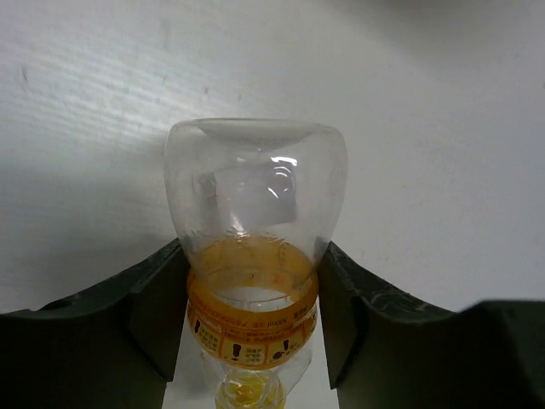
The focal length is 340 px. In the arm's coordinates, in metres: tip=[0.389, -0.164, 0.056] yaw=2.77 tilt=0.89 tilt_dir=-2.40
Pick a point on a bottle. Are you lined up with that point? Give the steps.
Bottle: at (256, 185)
Where the gripper would land if lowered straight down: (254, 245)
Gap right in the picture ≈ 0.021 m
Gap up in the picture ≈ 0.025 m
Picture right, in the arm's axes = (cos(yaw), sin(yaw)) = (cos(2.77), sin(2.77)) = (-0.932, 0.363)
Picture up, in the arm's axes = (-sin(yaw), cos(yaw)) = (-0.363, -0.932)
Move = gap right × picture right + gap up × picture up = 0.021 × (-0.932, 0.363) + 0.025 × (-0.363, -0.932) = (-0.029, -0.016) m
New position = tip + move = (0.389, -0.164) + (-0.029, -0.016) = (0.360, -0.180) m
Length of the move = √((-0.029)² + (-0.016)²) = 0.033 m
Lined up (within 0.02 m)? 0.033 ≥ 0.02, so no
